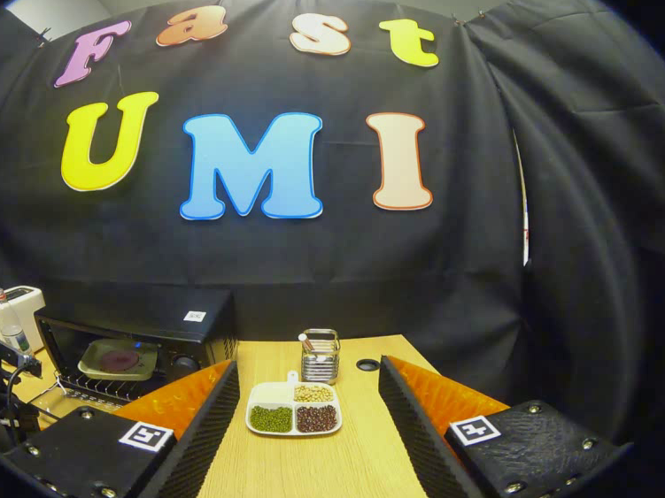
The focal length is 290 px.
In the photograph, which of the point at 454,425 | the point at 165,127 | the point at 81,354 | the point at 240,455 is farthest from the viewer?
the point at 165,127

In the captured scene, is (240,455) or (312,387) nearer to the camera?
(240,455)

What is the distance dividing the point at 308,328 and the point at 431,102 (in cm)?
80.2

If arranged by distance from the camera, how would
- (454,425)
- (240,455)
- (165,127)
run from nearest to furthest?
(454,425), (240,455), (165,127)

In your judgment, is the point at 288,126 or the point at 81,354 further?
the point at 288,126

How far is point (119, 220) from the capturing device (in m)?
0.576

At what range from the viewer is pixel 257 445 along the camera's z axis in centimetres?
31.0

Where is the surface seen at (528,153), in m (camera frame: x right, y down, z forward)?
(0.617, -0.327, 0.678)

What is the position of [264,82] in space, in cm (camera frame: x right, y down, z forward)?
(-16.7, -49.8, 61.2)

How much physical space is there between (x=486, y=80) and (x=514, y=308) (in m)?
0.855

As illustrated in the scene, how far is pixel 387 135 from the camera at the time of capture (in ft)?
2.229

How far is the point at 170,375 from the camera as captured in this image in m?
0.315

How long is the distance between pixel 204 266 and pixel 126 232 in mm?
241

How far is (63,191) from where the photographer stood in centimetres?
51.7

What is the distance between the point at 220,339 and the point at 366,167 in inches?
21.47

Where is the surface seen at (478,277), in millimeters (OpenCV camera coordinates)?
(424, 92, 741)

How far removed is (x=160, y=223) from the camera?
601mm

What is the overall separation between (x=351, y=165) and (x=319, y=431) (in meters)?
0.635

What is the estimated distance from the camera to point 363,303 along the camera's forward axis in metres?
0.710

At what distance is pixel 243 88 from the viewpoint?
0.603 meters

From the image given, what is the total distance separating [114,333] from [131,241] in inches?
15.33

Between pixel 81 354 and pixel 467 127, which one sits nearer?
pixel 81 354

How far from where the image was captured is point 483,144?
28.10 inches
